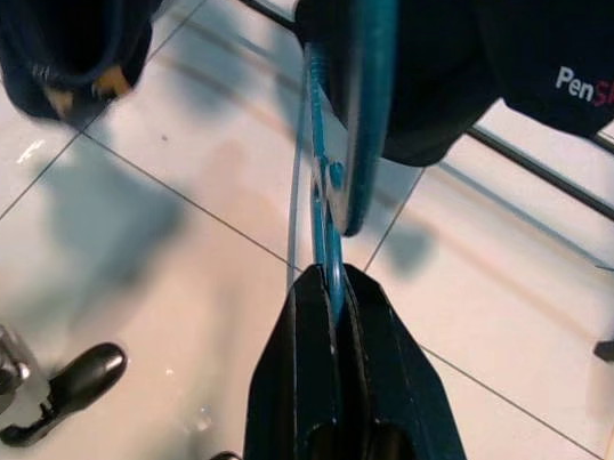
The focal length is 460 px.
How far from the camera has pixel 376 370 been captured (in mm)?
72

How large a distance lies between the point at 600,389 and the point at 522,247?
0.862 ft

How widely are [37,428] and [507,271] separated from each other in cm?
77.8

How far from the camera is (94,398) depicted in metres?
0.669

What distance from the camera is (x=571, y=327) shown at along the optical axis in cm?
82.2

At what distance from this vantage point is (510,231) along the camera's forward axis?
85.7 centimetres

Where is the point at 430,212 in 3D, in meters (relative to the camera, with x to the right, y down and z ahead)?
(0.226, -0.031, 0.855)

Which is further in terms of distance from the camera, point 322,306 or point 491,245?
point 491,245

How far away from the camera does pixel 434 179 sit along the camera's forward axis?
873 mm

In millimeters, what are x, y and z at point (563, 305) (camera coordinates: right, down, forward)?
(449, 132, 830)

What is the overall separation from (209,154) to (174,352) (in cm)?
35.8

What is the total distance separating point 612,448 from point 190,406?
678 millimetres

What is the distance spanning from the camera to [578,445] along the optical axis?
77.0 cm

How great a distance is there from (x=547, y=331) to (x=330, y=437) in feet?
2.846

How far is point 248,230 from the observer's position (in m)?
0.820

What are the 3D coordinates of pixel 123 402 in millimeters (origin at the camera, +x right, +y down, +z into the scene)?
(-278, 261, 701)

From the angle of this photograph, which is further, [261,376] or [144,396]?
[144,396]

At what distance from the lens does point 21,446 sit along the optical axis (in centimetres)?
65.9

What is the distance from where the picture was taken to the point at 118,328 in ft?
2.422

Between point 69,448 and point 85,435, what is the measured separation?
1.01 inches
